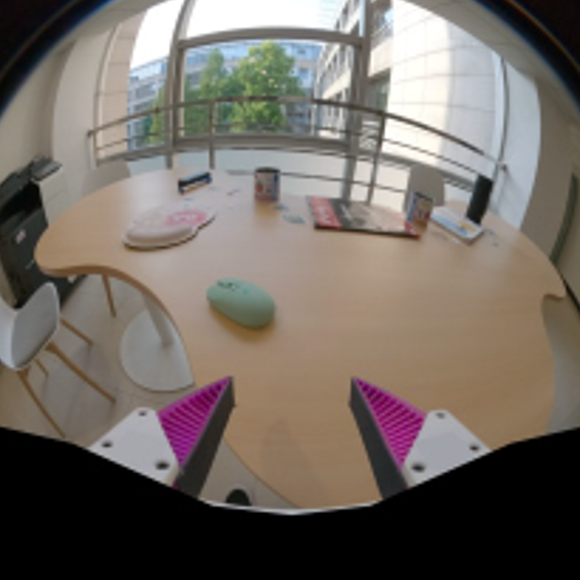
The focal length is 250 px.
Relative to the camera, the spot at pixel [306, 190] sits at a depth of 194 centimetres.
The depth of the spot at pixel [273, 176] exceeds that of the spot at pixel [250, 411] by 37 centimetres.
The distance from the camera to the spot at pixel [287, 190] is 194 centimetres.
